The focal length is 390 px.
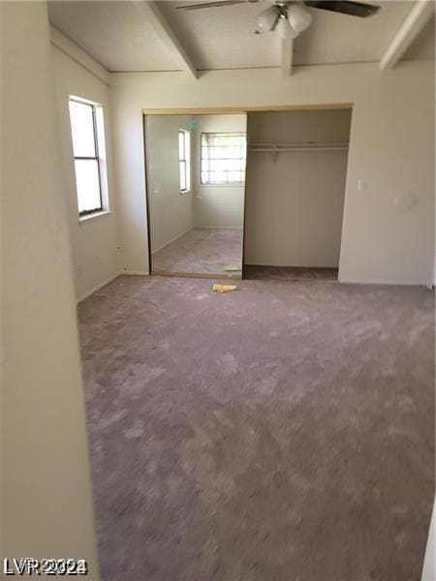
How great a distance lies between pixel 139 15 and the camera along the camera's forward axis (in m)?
3.11

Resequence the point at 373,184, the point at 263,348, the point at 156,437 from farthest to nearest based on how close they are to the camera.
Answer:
the point at 373,184 → the point at 263,348 → the point at 156,437

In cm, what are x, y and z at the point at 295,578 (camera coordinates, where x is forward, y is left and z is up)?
(140, -28, -102)

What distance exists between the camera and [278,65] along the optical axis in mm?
4363

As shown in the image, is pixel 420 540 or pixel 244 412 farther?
pixel 244 412

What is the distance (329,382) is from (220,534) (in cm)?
137

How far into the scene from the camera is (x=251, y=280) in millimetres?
5105

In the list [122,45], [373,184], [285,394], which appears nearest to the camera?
[285,394]

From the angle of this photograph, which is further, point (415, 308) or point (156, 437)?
point (415, 308)

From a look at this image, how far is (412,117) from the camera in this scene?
4391mm

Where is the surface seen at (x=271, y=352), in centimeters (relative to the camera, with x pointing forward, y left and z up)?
(307, -42, -49)

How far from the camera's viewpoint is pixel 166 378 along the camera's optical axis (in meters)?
2.69

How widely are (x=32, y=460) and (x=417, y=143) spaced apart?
496 centimetres

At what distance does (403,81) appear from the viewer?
429 centimetres

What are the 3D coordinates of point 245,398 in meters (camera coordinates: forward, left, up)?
(2.45, -0.17, -0.67)

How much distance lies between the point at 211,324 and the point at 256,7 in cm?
258

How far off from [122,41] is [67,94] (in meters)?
0.72

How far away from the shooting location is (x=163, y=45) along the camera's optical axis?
148 inches

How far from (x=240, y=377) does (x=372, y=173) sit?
3199 mm

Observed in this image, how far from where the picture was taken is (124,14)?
3.12m

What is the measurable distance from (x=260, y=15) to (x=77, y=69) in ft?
7.06

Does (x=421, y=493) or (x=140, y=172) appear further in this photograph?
(x=140, y=172)

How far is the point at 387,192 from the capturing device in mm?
4652
